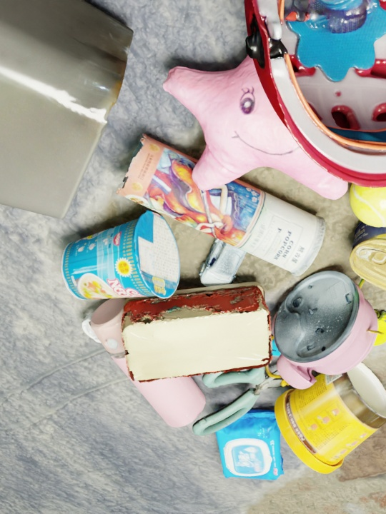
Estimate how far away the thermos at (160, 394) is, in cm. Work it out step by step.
Edge pixels: (97, 307), (197, 418)
Physical size across the view ≈ 19.6 cm
Size in pixels = √((197 − 97)² + (418 − 307)²) = 149 px
Focal length ≈ 660 px
Depth = focal length × physical size / size in pixels = 660 × 19.6 / 149 = 86.8 cm
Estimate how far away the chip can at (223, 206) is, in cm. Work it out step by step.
Edge pixels: (130, 163), (318, 254)
Physical size across the view ≈ 22.1 cm
Size in pixels = √((318 − 130)² + (254 − 163)²) = 209 px
Depth = focal length × physical size / size in pixels = 660 × 22.1 / 209 = 69.8 cm
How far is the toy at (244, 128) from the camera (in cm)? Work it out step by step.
Edge pixels: (169, 71), (346, 191)
Physical size across the view ≈ 20.1 cm
Size in pixels = √((346 − 169)² + (191 − 71)²) = 214 px
Depth = focal length × physical size / size in pixels = 660 × 20.1 / 214 = 62.0 cm
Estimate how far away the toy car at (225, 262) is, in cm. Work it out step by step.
Edge pixels: (227, 243), (206, 285)
Physical size across the view ≈ 5.5 cm
Size in pixels = √((227 − 206)² + (285 − 243)²) = 47 px
Depth = focal length × physical size / size in pixels = 660 × 5.5 / 47 = 77.2 cm
